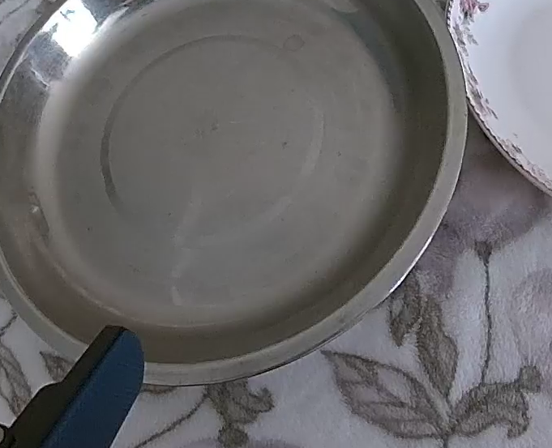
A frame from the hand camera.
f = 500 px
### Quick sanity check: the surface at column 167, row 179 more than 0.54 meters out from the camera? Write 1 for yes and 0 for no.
0

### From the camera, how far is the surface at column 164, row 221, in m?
From where the picture was taken, the surface at column 164, row 221 is about 0.226 meters away.

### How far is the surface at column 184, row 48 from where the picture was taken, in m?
In this image, the depth of the surface at column 184, row 48 is roughly 0.256 meters.

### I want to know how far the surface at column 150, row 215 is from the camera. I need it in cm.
The z-distance from the camera to the surface at column 150, row 215 is 22.9 centimeters.

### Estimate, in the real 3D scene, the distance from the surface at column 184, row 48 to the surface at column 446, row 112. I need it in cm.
The surface at column 446, row 112 lies at a distance from the surface at column 184, row 48 of about 14.7 centimeters.

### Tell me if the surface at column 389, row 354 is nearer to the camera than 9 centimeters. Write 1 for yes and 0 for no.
0

